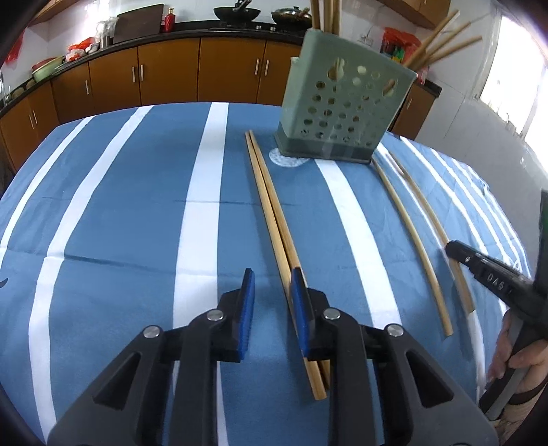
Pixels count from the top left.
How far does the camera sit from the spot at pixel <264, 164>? 20.1 centimetres
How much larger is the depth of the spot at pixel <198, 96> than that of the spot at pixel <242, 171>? 86.2 centimetres
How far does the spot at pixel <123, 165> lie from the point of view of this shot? 17.4 centimetres
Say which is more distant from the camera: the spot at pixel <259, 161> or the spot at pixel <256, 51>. the spot at pixel <256, 51>
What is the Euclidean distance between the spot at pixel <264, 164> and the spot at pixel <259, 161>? 0.6 centimetres
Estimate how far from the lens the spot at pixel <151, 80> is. 87.4 centimetres
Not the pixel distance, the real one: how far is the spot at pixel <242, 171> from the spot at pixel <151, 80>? 125.8 centimetres
